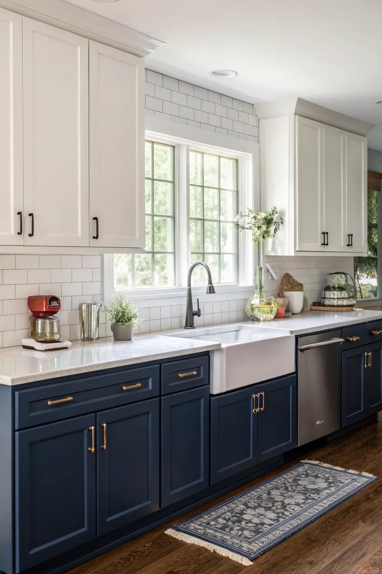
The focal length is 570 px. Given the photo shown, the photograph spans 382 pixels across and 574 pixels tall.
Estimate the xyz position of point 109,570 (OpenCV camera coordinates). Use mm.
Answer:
(-365, 1271, 2540)

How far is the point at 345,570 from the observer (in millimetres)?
2561

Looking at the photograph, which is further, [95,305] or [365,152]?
[365,152]

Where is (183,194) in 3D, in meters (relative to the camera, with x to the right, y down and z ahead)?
(-0.05, -0.66, 4.10)

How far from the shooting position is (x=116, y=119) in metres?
3.07

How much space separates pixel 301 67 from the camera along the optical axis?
12.4ft

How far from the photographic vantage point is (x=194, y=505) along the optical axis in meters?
3.17

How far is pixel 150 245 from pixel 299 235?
4.36 feet

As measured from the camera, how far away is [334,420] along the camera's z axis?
4.30 meters

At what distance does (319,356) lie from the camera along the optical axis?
4.12m

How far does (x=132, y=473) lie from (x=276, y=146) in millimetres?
2961

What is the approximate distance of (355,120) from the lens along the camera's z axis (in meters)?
5.14

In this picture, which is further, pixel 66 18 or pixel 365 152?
pixel 365 152

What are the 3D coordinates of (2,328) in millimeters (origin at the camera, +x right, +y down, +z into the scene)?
(-977, 217, 2943)

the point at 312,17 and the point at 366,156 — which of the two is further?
the point at 366,156

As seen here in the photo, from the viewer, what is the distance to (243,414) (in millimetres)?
3420

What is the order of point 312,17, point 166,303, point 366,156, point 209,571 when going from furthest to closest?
point 366,156 → point 166,303 → point 312,17 → point 209,571

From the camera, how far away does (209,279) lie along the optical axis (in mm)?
3678

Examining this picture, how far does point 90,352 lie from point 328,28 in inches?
86.7

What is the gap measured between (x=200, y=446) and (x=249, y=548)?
596 mm

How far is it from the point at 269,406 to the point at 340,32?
227 cm

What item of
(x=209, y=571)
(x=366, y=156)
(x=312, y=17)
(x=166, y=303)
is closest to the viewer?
(x=209, y=571)

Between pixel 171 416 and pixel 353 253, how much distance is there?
303 centimetres
